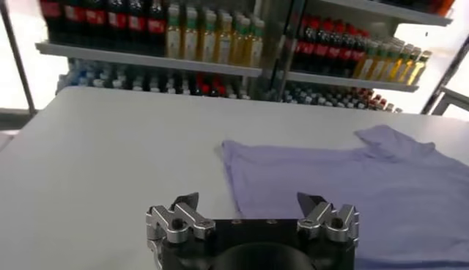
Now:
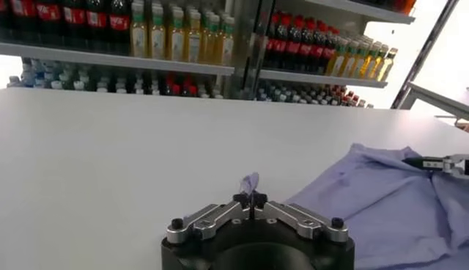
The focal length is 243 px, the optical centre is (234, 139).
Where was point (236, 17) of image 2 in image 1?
[265, 20]
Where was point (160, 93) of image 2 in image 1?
[190, 93]
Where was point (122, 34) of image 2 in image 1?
[158, 36]
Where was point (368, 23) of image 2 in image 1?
[400, 25]
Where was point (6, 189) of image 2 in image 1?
[81, 171]
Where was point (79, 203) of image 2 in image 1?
[139, 186]
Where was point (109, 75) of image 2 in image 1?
[143, 75]
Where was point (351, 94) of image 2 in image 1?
[378, 97]
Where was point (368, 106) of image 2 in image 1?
[397, 110]
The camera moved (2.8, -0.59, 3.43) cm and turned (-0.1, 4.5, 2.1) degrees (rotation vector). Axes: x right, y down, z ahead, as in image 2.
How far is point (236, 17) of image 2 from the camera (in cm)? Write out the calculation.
Match in image 1: (265, 20)
Lens distortion: small
Without the rotation = (265, 20) rotated by (0.1, -4.5, -2.1) degrees = (241, 20)
Disparity in x = 241 - 236 = 5 px, too small to triangulate
Depth by eye ~ 105.5 cm
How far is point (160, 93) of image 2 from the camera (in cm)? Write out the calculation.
Match in image 1: (190, 93)
Lens distortion: small
Without the rotation = (190, 93) rotated by (0.1, -4.5, -2.1) degrees = (168, 94)
Disparity in x = 168 - 160 = 8 px, too small to triangulate
Depth by eye ~ 107.7 cm
